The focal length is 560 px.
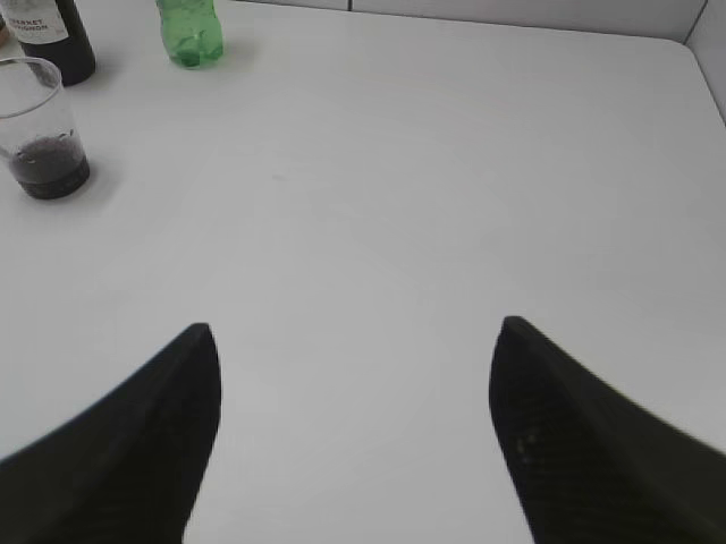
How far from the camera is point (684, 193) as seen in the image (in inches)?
18.48

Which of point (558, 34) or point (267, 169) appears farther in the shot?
point (558, 34)

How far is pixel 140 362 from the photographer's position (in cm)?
35.6

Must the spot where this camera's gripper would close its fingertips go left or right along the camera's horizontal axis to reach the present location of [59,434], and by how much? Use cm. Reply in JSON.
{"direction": "left", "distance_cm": 4.1}

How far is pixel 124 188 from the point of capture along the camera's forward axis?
0.456 meters

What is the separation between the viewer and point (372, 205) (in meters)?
0.450

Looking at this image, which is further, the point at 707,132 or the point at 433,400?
the point at 707,132

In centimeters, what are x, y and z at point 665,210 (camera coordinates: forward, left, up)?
(45.6, -24.3, 3.4)

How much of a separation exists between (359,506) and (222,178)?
0.282 metres

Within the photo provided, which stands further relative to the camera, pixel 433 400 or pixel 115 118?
pixel 115 118

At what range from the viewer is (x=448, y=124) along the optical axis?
1.708ft

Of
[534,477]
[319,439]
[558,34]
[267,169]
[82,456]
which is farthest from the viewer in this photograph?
[558,34]

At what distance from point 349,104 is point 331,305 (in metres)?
0.233

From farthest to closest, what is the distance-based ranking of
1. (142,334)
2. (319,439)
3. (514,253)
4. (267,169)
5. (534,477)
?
(267,169) → (514,253) → (142,334) → (319,439) → (534,477)

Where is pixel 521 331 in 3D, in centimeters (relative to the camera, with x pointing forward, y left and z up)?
(11.3, -3.1, -1.6)

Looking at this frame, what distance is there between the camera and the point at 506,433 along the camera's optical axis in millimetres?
114

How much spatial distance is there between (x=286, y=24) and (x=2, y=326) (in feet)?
1.395

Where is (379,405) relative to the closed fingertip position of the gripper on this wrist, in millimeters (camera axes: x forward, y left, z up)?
(221, -10, -69)

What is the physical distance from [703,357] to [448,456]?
0.188 metres

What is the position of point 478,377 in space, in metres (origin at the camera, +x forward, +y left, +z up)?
(0.355, -0.072, -0.080)

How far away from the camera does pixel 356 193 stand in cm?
45.9

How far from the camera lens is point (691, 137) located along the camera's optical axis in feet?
1.697

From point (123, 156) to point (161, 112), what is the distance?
0.217ft

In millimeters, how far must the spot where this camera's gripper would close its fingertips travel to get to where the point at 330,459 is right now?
221

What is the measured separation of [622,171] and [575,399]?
0.450 m

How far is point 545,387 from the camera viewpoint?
0.313 feet

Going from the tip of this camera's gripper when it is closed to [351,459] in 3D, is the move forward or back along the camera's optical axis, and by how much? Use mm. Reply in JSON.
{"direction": "forward", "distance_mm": 199}
